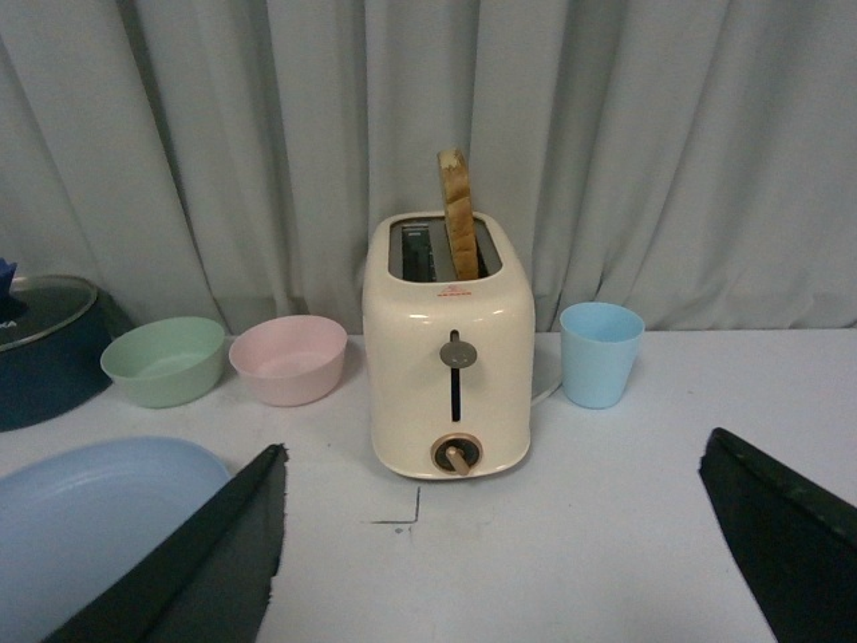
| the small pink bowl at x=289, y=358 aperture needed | 0.111 m |
